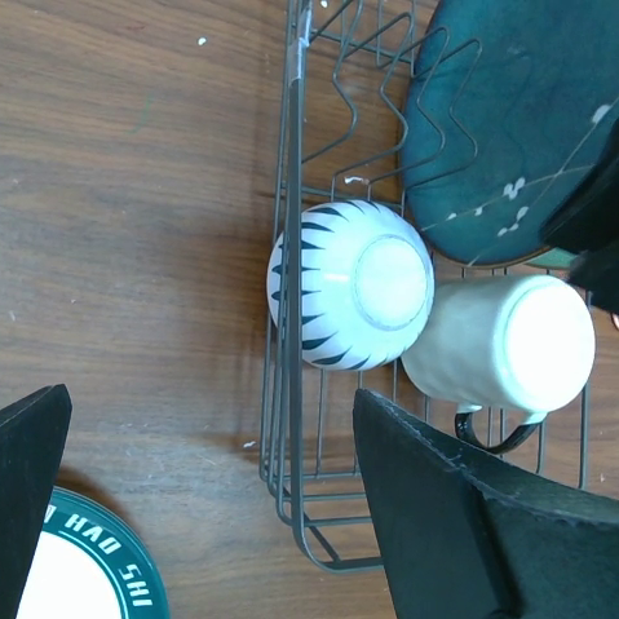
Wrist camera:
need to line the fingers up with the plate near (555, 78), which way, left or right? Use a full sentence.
Relative to my fingers, the plate near (555, 78) is on my right.
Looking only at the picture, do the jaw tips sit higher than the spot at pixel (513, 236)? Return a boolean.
False.
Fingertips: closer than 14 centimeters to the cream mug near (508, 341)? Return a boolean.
False
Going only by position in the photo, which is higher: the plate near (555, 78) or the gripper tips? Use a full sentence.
The plate near (555, 78) is higher in the photo.
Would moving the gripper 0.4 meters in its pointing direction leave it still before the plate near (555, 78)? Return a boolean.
False
